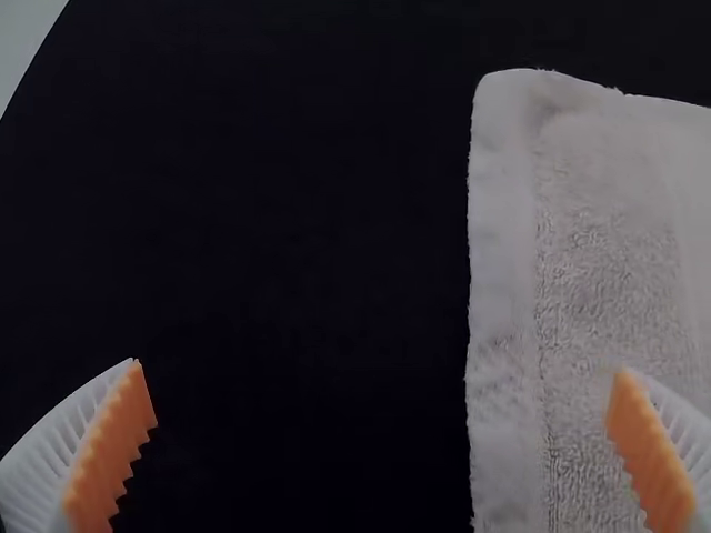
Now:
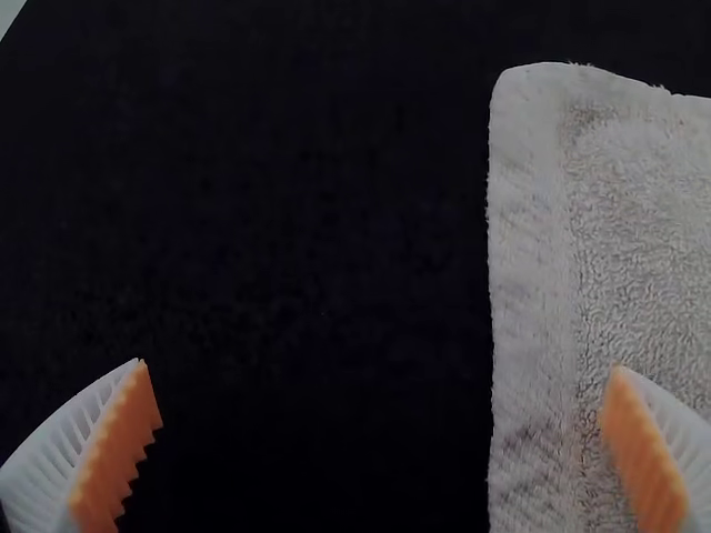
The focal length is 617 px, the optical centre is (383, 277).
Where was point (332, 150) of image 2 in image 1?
[348, 133]
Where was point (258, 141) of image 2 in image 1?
[288, 125]
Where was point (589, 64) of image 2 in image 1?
[553, 70]
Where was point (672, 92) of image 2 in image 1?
[624, 93]
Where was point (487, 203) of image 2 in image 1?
[468, 175]
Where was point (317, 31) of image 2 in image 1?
[333, 39]
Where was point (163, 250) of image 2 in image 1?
[211, 207]
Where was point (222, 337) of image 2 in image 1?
[261, 271]
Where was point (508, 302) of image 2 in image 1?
[483, 247]
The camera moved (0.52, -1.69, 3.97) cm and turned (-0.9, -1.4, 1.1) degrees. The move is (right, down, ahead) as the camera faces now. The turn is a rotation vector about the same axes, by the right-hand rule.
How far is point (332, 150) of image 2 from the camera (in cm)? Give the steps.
Same point in image 1: (348, 133)
Lens distortion: small
With the camera's turn undone = (348, 133) rotated by (0.9, 1.4, -1.1) degrees = (360, 123)
Shift in x = 360 - 332 = 28 px
Pixels from centre = 360 - 383 = -23 px
Depth = (focal length × move right - pixels from centre × move ahead) / shift = (617 × 0.52 - (-23) × 3.97) / 28 = (320.84 - (-91.31)) / 28 = 412.15 / 28 = 14.7 cm
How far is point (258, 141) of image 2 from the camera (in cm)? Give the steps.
Same point in image 1: (288, 125)
Lens distortion: small
With the camera's turn undone = (288, 125) rotated by (0.9, 1.4, -1.1) degrees = (300, 117)
Shift in x = 300 - 258 = 42 px
Pixels from centre = 300 - 383 = -83 px
Depth = (focal length × move right - pixels from centre × move ahead) / shift = (617 × 0.52 - (-83) × 3.97) / 42 = (320.84 - (-329.51)) / 42 = 650.35 / 42 = 15.5 cm
